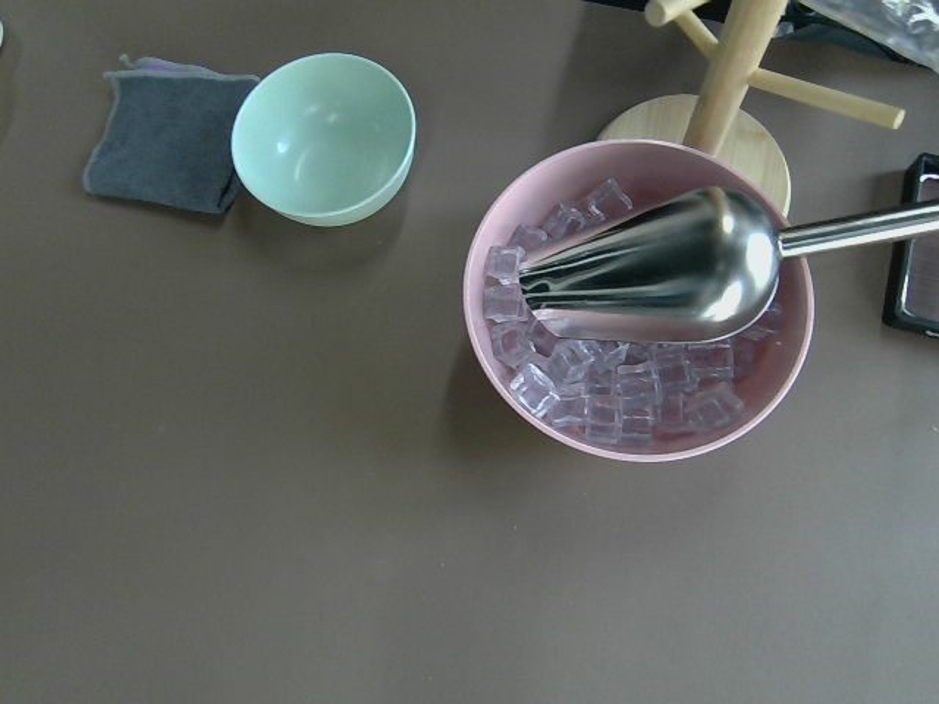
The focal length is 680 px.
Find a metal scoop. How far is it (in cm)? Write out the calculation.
Location: (685, 272)
Opposite edges: (704, 188), (760, 315)
Span in pixels = sqrt((760 - 704)**2 + (315 - 188)**2) = 139 px
Actual span ~ 7.8 cm
Distance = focal length * actual span / span in pixels = 680 * 7.8 / 139 = 38.2 cm
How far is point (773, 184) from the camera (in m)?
0.498
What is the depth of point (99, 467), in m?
0.487
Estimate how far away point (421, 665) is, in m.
0.431
